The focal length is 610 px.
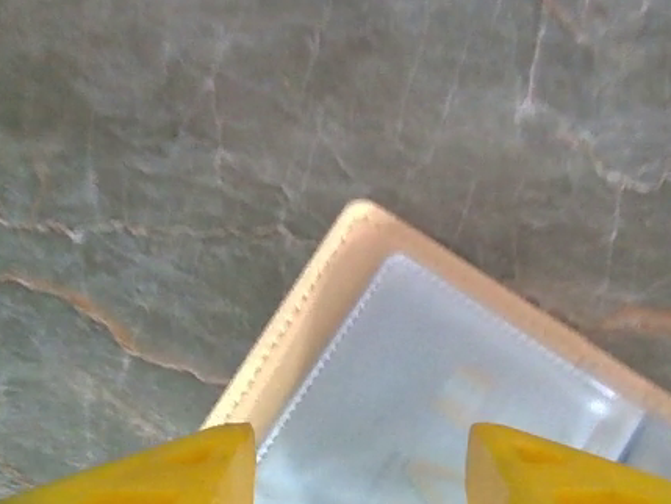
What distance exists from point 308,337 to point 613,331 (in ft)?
0.215

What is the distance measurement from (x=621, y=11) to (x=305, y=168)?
8.0 cm

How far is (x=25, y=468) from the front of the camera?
14.4 centimetres

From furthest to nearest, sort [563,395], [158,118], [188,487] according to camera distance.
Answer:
[158,118]
[563,395]
[188,487]

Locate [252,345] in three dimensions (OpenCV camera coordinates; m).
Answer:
(-0.018, 0.021, 0.139)

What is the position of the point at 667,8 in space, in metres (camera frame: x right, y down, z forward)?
(0.075, -0.055, 0.131)

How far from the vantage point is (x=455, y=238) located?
0.135 meters

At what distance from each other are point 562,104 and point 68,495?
0.119 meters

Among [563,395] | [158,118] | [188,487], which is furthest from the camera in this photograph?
[158,118]

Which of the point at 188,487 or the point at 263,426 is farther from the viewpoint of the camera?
the point at 263,426

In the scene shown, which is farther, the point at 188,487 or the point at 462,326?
the point at 462,326

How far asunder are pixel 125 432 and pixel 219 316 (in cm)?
3.4

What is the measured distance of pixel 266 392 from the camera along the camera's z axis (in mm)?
134

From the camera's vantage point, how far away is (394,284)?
0.430 ft

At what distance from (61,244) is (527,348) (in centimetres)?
10.9

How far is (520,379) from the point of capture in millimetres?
125

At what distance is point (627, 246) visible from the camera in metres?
0.129

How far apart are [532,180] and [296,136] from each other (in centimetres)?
5.4

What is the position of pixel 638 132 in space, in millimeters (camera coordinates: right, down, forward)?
(67, -26, 131)

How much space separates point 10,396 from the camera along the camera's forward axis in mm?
146

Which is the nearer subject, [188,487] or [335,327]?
[188,487]

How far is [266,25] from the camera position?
144mm

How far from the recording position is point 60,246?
0.147 meters
